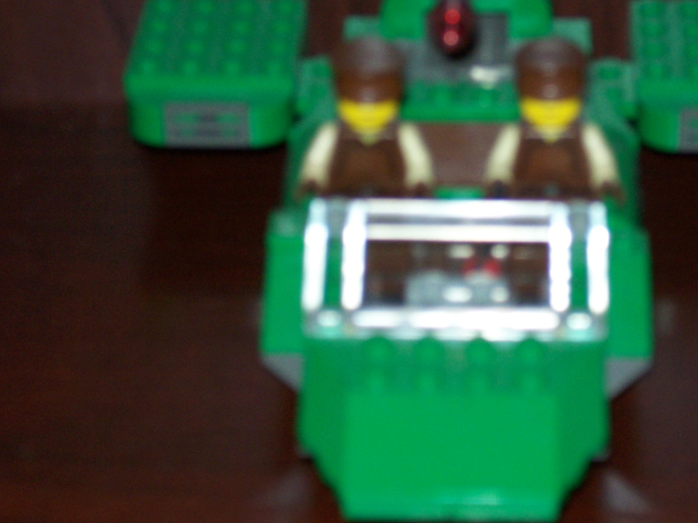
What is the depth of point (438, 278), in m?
0.383
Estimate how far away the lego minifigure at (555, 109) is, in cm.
42.8
